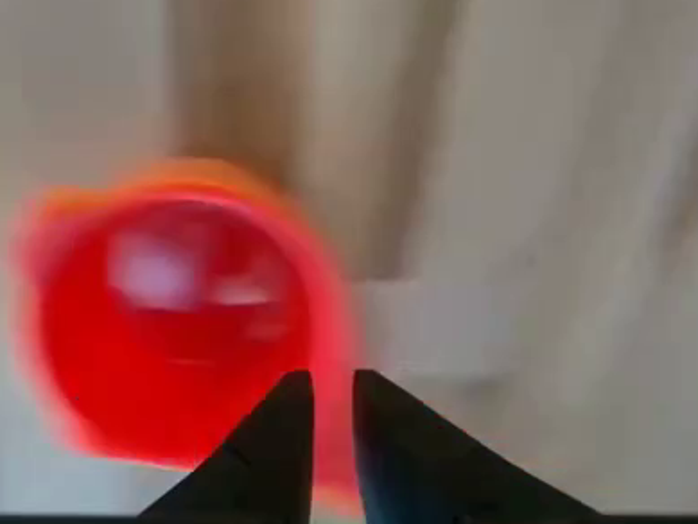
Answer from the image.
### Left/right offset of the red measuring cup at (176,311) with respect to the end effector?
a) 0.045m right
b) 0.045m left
b

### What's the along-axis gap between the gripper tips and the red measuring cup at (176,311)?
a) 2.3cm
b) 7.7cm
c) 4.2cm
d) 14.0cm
b

